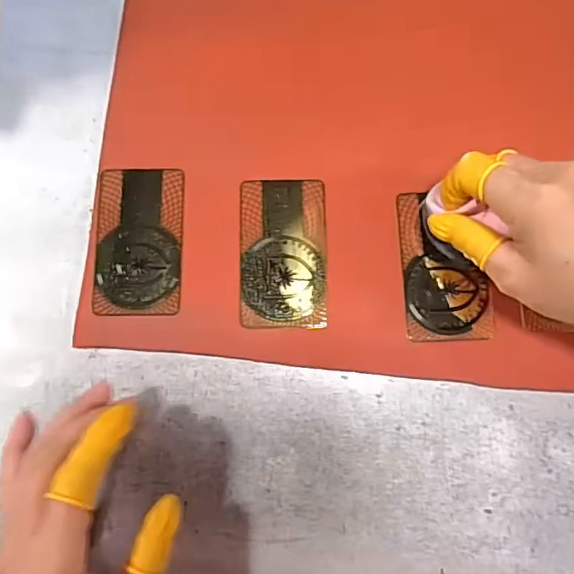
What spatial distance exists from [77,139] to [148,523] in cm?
22.3

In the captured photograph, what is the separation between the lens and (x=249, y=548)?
277 mm

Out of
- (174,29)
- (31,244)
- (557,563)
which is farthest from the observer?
(174,29)

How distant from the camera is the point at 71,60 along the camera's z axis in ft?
1.103

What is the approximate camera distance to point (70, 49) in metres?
0.337

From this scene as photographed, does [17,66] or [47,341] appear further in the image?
[17,66]

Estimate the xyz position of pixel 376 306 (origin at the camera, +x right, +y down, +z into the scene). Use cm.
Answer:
(5.0, 1.1, 29.6)

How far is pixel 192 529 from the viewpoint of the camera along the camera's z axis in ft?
0.920

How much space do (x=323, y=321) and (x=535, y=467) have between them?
5.47 inches

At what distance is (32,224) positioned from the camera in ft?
1.019

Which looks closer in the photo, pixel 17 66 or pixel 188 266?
pixel 188 266

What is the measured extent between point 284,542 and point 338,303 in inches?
5.12

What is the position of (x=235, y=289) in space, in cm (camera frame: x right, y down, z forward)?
(-2.9, 0.1, 29.6)

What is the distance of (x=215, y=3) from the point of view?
364 mm

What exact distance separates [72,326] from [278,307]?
117 mm

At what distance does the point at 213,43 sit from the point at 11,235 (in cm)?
18.3

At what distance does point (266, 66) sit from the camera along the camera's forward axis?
0.372 meters

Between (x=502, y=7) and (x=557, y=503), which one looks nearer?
(x=557, y=503)

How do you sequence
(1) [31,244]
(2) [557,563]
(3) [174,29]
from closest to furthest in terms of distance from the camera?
(2) [557,563] < (1) [31,244] < (3) [174,29]

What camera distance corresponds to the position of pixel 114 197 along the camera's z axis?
30.7 centimetres

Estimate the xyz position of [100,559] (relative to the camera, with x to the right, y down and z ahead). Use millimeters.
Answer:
(-96, 141, 274)

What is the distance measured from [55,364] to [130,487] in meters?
0.080

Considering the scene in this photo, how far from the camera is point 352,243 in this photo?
0.988 ft
